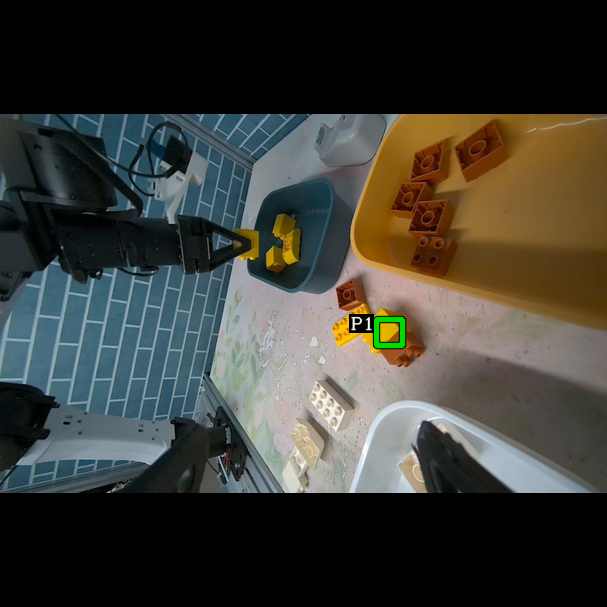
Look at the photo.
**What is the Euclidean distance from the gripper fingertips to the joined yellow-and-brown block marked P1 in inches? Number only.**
6.7

